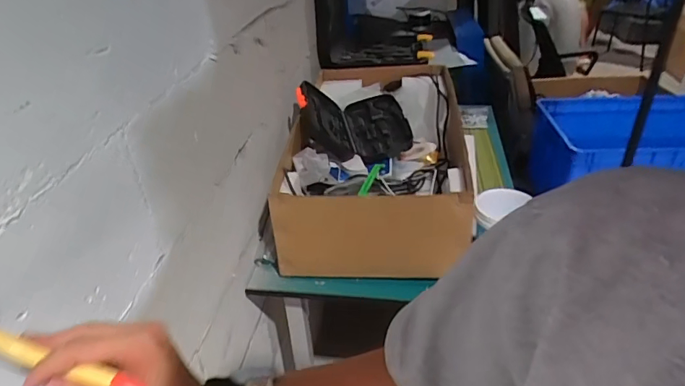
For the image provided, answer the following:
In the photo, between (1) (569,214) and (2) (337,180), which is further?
(2) (337,180)

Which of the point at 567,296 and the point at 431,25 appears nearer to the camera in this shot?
the point at 567,296

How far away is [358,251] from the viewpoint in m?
0.921

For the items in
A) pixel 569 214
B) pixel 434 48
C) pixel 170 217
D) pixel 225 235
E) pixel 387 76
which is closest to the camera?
pixel 569 214

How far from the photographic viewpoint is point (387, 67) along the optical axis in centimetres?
130.9

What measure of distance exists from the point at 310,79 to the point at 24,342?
96.5cm

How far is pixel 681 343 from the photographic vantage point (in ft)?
0.624

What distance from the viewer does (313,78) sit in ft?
4.021

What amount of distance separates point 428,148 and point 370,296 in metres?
0.420

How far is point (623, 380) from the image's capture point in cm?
21.0

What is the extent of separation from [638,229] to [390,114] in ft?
3.205

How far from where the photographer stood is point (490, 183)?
1.680 metres

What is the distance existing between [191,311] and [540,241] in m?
0.652

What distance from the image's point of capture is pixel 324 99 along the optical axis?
47.11 inches

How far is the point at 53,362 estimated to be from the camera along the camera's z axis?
336 millimetres

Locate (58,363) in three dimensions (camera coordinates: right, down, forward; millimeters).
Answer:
(-201, 121, 337)

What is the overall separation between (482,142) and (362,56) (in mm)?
462

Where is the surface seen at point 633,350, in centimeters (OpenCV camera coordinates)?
(12.9, 7.0, 21.1)

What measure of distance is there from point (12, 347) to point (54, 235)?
0.187 meters

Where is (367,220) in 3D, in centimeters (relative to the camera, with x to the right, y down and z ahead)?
(4.5, 5.1, 87.0)

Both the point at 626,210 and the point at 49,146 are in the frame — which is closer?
the point at 626,210

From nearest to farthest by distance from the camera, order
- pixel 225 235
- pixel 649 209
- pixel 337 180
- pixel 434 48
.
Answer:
pixel 649 209 < pixel 225 235 < pixel 337 180 < pixel 434 48

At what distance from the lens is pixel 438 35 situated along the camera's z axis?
1658 millimetres
